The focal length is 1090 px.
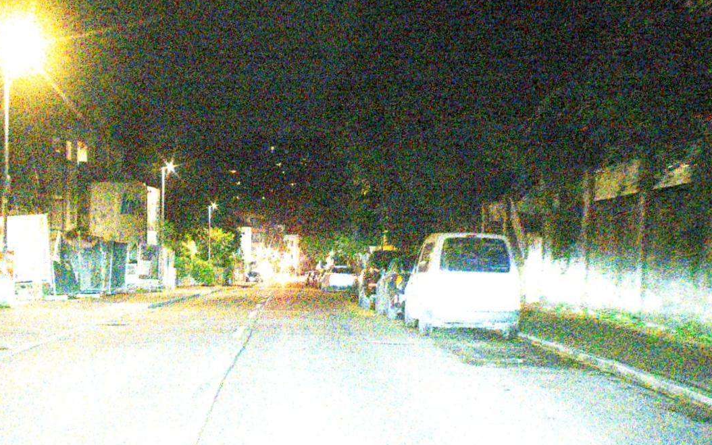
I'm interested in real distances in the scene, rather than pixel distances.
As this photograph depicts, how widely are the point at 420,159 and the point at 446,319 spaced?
1831cm

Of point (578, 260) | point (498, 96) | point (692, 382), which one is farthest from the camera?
point (498, 96)

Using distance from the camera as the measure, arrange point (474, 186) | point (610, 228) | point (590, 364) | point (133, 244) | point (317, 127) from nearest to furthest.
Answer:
point (590, 364)
point (610, 228)
point (474, 186)
point (133, 244)
point (317, 127)

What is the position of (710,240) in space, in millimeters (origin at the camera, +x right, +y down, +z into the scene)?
(5450, 273, 16930)

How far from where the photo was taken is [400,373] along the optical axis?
12.8m

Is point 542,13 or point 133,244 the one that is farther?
point 133,244

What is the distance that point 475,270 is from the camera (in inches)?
747

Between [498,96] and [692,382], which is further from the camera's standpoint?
[498,96]

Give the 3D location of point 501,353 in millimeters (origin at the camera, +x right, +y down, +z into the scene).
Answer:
(2091, 1796, 15721)

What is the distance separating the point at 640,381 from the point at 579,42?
11.8 meters

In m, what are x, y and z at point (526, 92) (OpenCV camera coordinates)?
(4.26, -3.11, 27.51)

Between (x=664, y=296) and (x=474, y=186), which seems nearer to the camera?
(x=664, y=296)

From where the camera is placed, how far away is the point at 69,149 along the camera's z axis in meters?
61.1

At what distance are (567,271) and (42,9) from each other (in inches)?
1195

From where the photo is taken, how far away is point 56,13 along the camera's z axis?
4967cm

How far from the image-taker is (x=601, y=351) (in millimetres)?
15189

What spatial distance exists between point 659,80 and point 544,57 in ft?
28.7

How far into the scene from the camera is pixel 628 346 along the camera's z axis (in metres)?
15.8

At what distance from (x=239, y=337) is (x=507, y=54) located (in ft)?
39.1

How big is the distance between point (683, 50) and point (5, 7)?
31.6m

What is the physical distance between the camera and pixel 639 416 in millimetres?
9943

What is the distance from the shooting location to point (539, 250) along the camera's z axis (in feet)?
98.1

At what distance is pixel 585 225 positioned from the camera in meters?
24.4
